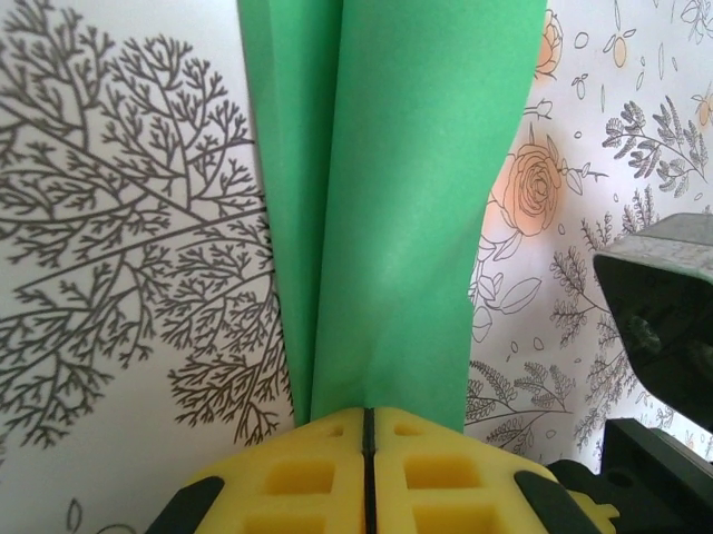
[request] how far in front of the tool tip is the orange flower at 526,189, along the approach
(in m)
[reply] 0.05 metres
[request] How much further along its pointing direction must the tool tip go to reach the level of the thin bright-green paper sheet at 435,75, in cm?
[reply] 2 centimetres
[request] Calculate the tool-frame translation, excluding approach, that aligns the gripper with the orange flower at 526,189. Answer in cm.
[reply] 4 centimetres to the right, 4 centimetres up
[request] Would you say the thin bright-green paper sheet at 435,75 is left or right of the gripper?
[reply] right
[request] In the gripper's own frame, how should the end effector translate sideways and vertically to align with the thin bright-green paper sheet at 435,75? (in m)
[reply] 0.01 metres to the right, 0.07 metres up
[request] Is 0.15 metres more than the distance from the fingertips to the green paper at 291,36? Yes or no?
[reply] yes
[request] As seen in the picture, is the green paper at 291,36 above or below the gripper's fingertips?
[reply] above
